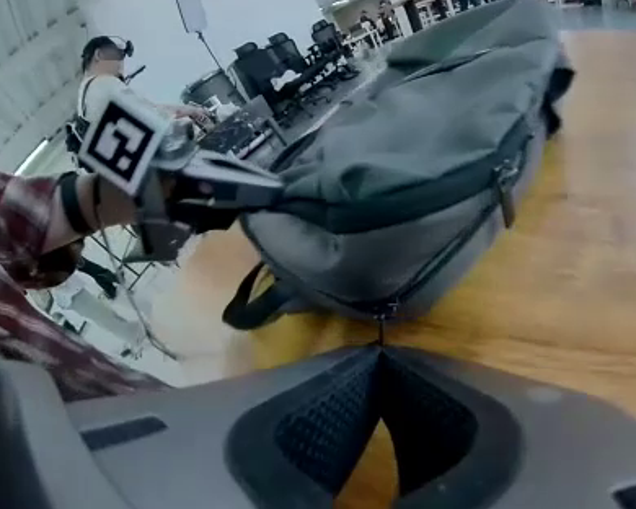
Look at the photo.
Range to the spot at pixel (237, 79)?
Maybe 253.8 centimetres.

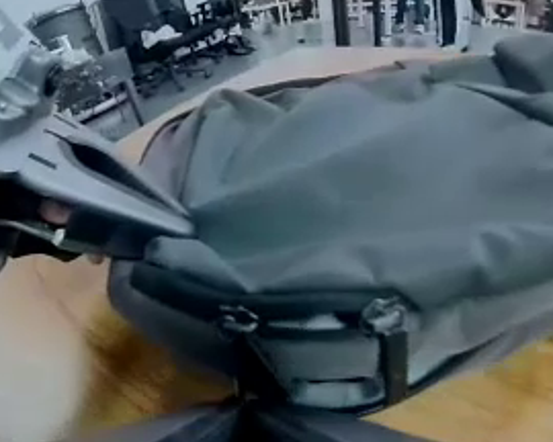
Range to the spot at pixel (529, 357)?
Maybe 12.5 centimetres.

